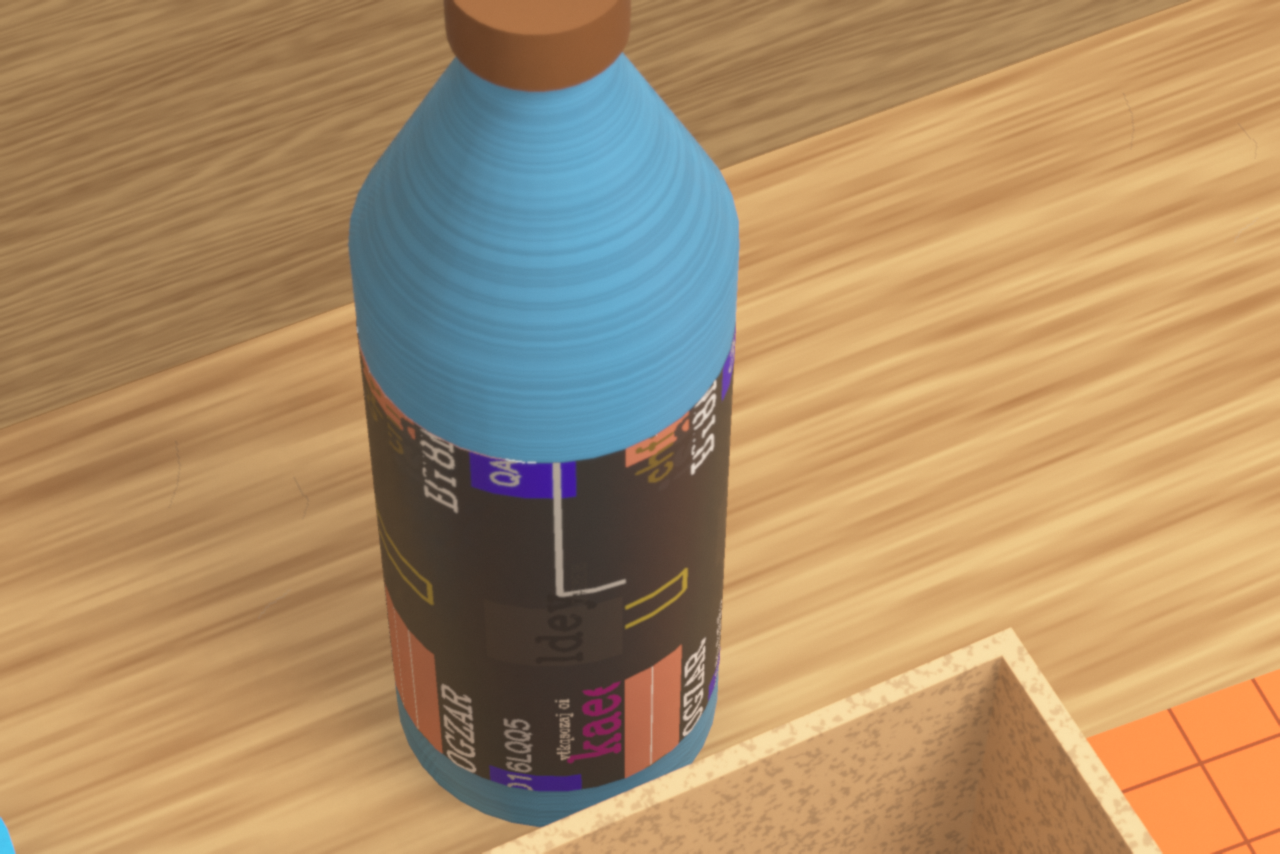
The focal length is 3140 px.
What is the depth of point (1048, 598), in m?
0.68
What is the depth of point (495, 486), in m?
0.55
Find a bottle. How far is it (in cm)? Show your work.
Pixel: (548, 412)
Edge pixels: (366, 413), (731, 413)
Span in pixels = 731 − 366 = 365 px
True span ≈ 6.6 cm
Distance = focal length × true span / span in pixels = 3140 × 6.6 / 365 = 56.8 cm
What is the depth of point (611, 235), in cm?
51.8
